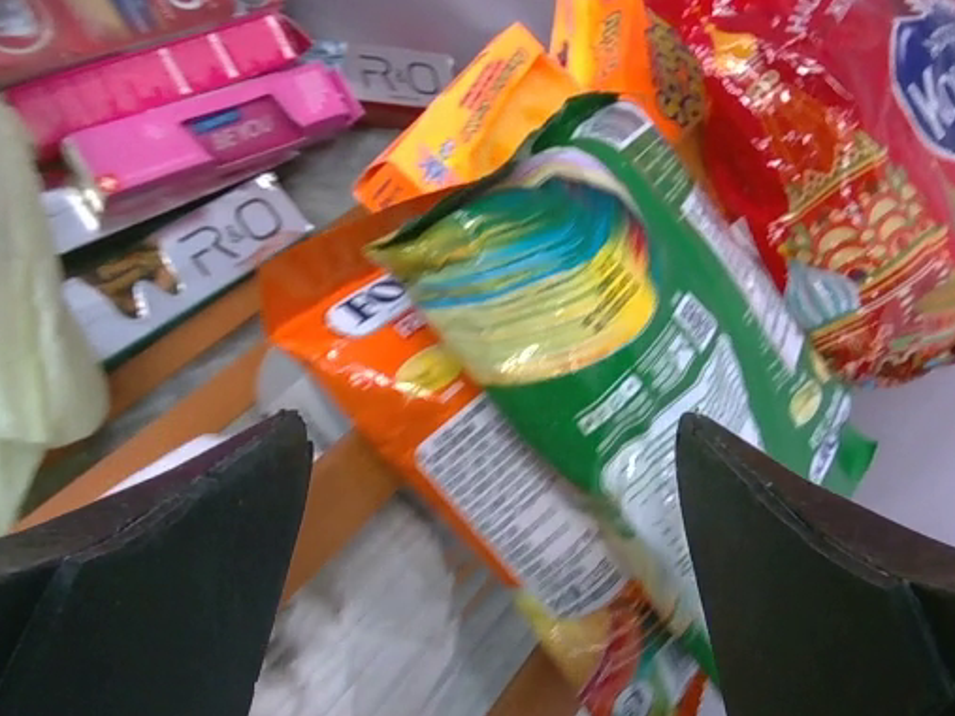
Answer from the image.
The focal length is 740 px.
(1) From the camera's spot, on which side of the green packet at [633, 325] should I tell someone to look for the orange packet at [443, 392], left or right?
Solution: left
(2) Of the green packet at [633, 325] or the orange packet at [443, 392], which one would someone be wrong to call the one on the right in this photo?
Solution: the orange packet
